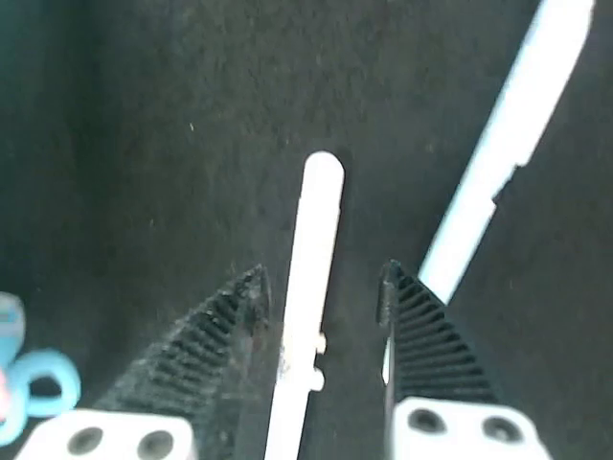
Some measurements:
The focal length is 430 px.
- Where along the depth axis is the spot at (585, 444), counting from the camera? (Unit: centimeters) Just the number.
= 17
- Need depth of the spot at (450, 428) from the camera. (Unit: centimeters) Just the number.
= 7
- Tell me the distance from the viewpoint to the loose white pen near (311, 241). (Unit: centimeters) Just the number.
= 14
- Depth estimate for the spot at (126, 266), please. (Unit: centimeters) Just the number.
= 15
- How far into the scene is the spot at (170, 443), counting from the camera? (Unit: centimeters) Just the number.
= 7
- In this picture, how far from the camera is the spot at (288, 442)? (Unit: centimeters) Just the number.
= 16
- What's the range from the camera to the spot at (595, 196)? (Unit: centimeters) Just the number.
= 14
